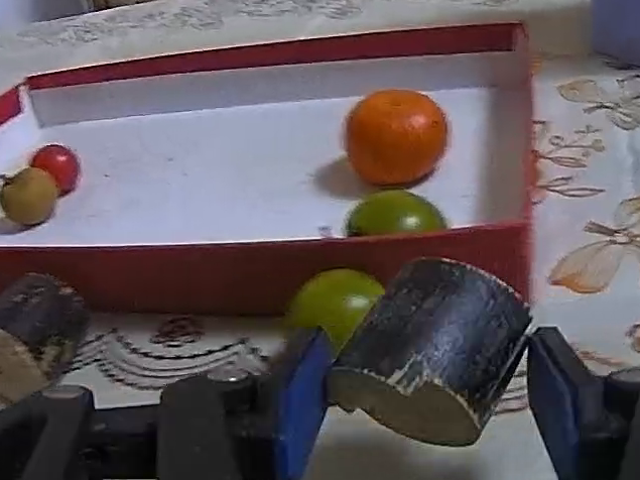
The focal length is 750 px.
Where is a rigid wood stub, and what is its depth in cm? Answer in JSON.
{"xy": [435, 363], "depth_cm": 12.8}
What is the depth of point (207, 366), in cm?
23.0
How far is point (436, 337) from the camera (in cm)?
13.2
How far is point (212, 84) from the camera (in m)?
0.420
